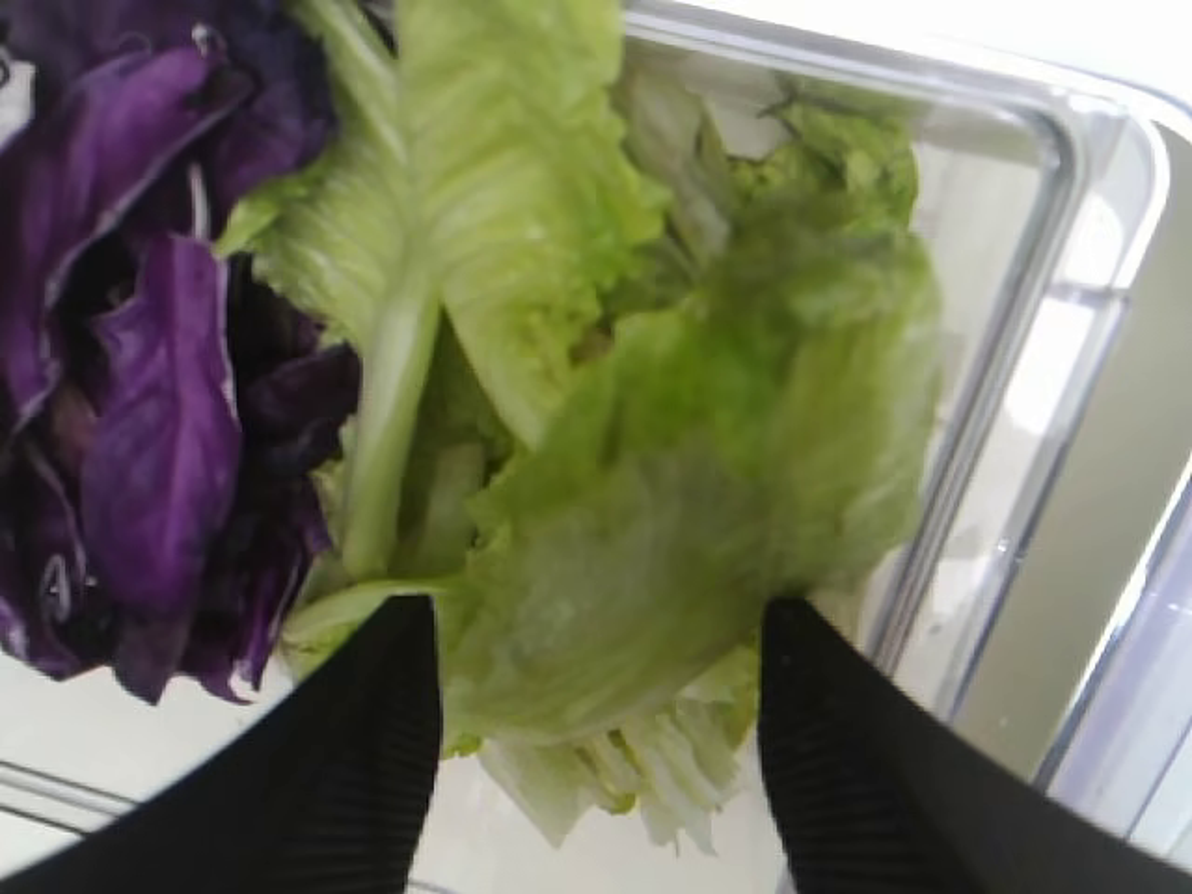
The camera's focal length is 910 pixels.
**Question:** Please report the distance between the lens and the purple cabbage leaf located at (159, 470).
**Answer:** Roughly 14.1 centimeters.

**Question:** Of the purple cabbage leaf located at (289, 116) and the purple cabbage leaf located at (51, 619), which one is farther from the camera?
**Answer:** I think the purple cabbage leaf located at (51, 619).

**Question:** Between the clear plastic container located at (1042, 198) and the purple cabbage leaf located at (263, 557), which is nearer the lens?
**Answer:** The clear plastic container, it seems.

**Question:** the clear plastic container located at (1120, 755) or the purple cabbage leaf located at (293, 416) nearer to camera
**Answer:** That's the purple cabbage leaf.

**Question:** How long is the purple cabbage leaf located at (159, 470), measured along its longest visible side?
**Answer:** Around 6.1 centimeters, longest side.

